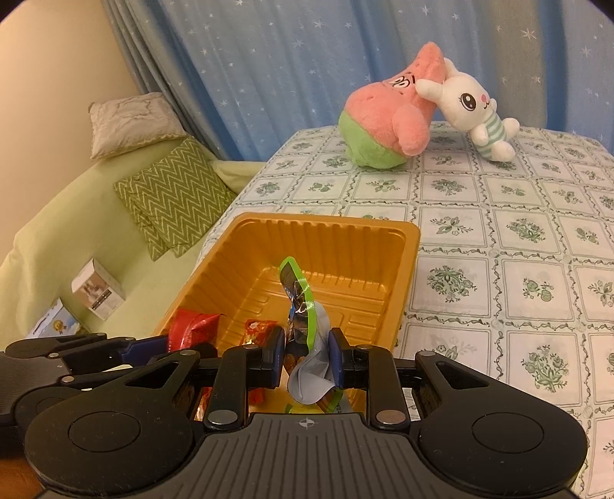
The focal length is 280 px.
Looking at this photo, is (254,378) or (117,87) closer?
(254,378)

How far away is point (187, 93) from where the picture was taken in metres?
1.024

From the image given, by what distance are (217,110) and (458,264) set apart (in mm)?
1220

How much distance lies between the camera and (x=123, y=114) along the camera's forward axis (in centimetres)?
95.4

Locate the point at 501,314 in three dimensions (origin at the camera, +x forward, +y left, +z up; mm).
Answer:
(228, -189, -47)

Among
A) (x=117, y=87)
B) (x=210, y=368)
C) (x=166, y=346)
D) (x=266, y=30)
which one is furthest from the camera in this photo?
(x=117, y=87)

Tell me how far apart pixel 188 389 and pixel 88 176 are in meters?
1.247

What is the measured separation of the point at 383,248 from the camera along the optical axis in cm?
27.3

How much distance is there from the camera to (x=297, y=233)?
1.029ft

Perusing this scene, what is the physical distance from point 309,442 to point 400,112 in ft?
1.373

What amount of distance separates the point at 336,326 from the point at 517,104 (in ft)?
2.094

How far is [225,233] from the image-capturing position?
32.6 cm

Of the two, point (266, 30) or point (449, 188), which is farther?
point (266, 30)

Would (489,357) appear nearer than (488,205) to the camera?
Yes

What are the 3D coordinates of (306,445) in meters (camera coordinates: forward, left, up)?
(0.049, 0.000, -0.036)

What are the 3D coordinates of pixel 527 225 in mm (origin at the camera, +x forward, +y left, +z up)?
(280, -279, 51)

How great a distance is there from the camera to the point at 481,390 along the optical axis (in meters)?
0.060

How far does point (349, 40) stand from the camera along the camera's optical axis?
24.23 inches

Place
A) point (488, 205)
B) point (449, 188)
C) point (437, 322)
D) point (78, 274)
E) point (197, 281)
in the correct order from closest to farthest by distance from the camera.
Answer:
point (437, 322), point (197, 281), point (488, 205), point (449, 188), point (78, 274)

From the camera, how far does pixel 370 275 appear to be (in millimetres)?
298

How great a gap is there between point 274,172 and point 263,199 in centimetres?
9.5

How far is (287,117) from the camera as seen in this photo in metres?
0.947

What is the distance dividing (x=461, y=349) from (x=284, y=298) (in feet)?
0.640
